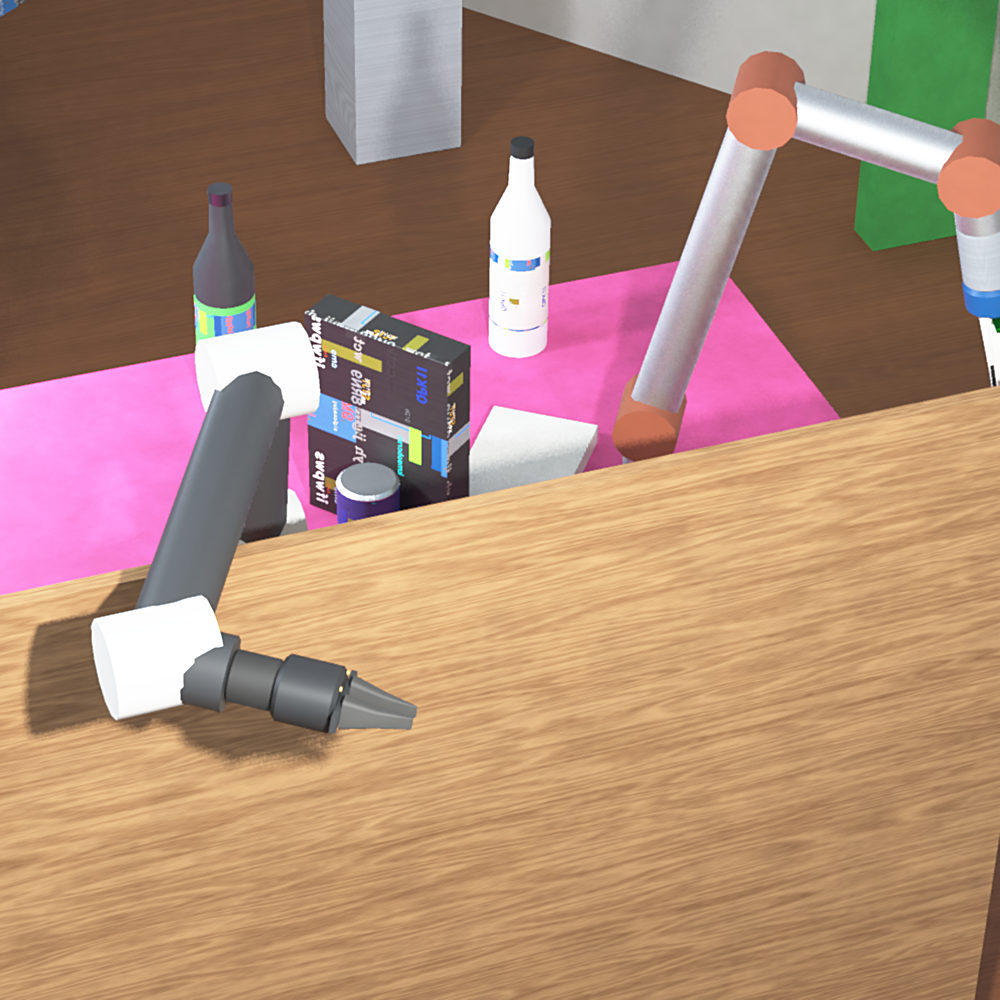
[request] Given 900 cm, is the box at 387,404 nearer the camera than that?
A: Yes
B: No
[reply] A
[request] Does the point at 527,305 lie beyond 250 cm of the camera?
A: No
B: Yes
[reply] B
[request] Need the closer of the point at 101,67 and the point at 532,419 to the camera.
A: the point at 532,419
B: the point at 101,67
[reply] A
